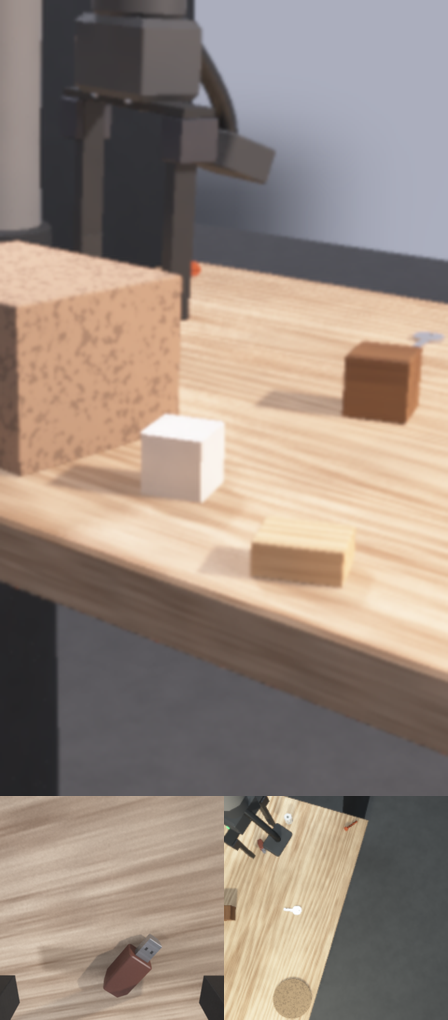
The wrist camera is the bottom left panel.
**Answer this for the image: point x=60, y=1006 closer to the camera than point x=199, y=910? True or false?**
false

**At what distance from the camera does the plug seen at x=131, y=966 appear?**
10.4 cm

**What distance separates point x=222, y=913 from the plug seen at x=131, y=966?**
5.5 cm

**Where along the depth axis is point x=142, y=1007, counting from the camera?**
12.9 cm

